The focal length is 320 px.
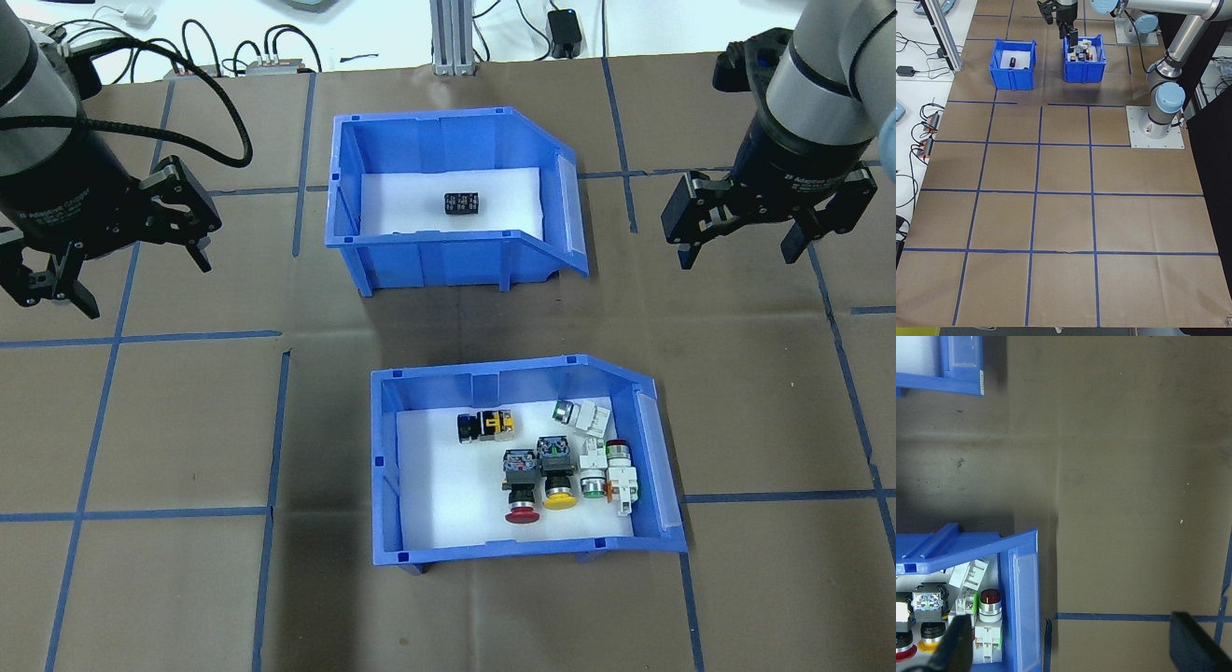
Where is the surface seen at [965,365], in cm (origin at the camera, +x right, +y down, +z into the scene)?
(-9.9, -13.9, 32.0)

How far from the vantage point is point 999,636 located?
378 millimetres

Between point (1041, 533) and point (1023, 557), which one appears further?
point (1041, 533)

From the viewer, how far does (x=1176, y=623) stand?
13.9cm

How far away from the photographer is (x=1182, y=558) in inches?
17.22

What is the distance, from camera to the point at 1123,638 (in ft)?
1.504

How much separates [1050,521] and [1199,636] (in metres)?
0.303

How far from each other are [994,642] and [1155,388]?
35.6 cm

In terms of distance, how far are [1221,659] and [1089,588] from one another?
33.5cm

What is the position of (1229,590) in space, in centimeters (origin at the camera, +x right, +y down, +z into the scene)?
(22.4, 11.8, 45.1)

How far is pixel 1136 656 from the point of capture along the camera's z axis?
46.6cm

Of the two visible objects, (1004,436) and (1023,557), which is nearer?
(1023,557)

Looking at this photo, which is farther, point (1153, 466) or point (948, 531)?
point (1153, 466)

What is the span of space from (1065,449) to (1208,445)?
6.90 inches

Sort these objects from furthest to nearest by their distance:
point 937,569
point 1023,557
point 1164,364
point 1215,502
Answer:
1. point 1215,502
2. point 1164,364
3. point 1023,557
4. point 937,569

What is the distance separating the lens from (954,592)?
39.0 centimetres

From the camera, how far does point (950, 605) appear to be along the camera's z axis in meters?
0.393

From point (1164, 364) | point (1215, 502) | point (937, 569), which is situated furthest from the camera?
point (1215, 502)

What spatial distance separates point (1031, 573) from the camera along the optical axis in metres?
0.356

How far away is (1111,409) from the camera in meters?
0.391

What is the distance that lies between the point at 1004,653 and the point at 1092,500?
0.728ft

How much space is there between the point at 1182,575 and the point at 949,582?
0.989ft

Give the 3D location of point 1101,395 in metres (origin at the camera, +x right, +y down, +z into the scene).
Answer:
(0.045, -0.129, 0.387)
